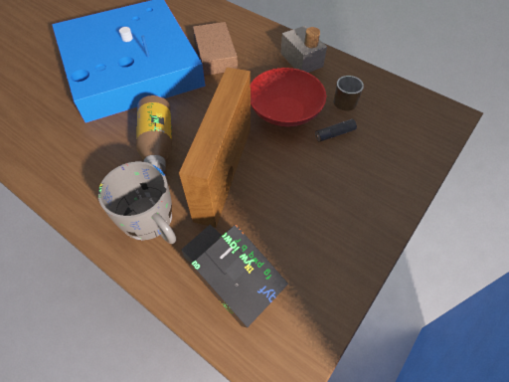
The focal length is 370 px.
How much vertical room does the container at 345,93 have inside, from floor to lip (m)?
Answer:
0.04 metres
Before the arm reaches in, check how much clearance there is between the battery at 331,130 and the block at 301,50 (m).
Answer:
0.14 metres
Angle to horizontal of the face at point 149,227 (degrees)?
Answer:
84 degrees
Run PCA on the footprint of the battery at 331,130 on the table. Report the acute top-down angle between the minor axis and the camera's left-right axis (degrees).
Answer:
67 degrees
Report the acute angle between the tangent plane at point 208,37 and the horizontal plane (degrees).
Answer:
0 degrees
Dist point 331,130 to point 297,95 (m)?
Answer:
0.10 metres
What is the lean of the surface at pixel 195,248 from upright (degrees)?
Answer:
90 degrees
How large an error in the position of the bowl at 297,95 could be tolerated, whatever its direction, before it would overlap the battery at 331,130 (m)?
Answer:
0.02 metres
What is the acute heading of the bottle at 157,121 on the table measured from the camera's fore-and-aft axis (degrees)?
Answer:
9 degrees
